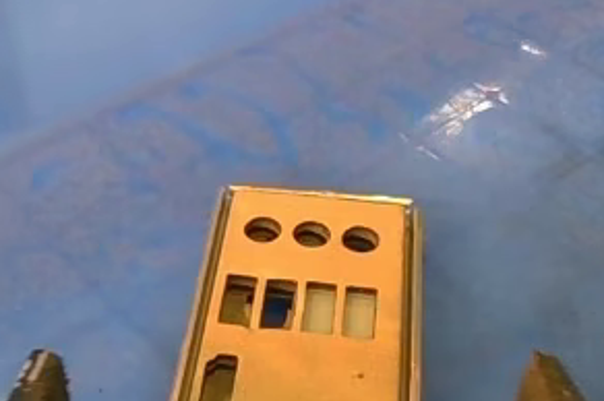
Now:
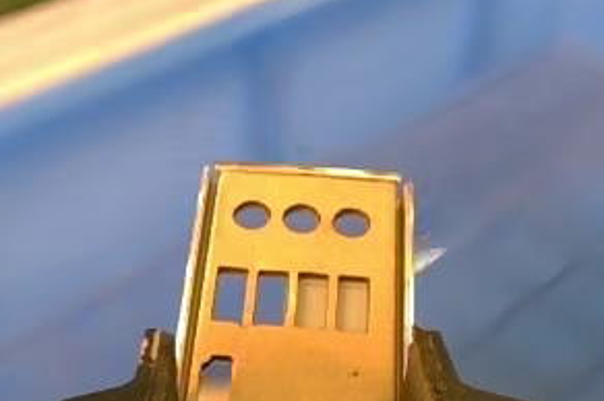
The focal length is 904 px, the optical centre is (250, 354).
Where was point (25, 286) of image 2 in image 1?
[65, 74]
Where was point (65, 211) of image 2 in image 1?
out of view
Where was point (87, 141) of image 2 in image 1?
out of view
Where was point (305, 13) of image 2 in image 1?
out of view
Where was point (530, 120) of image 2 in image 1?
out of view
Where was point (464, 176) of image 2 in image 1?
out of view
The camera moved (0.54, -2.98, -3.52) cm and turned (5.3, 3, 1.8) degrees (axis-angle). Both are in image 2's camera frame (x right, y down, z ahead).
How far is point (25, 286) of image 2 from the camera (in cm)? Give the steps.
Match in image 1: (65, 74)
Lens distortion: small
Corrected for the turn = (65, 74) rotated by (-5.3, -3, -1.8) degrees = (13, 167)
Disparity in y = 167 - 286 = -119 px
Pixels from centre = 167 - 354 = -187 px
Depth = (focal length * move down - pixels from centre * move ahead) / disparity = (904 * (-2.98) - (-187) * (-3.52)) / (-119) = (-2693.92 - 658.24) / (-119) = -3352.16 / (-119) = 28.2 cm
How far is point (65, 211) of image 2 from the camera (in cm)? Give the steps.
Match in image 1: out of view, so can't triangulate
Estimated depth ~ 27.5 cm
